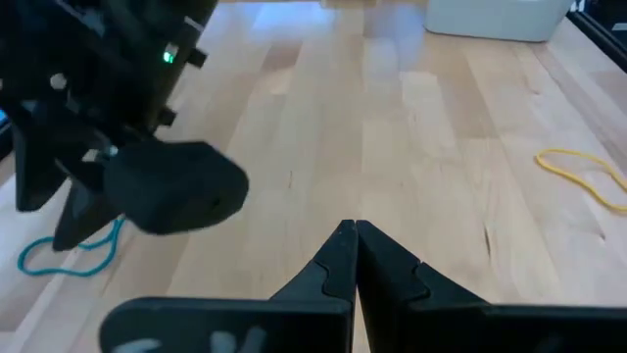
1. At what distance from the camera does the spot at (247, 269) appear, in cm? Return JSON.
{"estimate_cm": 23.9}
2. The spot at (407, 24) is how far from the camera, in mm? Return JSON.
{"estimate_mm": 516}
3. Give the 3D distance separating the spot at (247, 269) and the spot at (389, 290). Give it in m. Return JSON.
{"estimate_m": 0.191}
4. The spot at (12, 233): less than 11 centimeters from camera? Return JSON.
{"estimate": false}
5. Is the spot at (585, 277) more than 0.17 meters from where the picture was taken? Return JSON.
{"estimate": true}
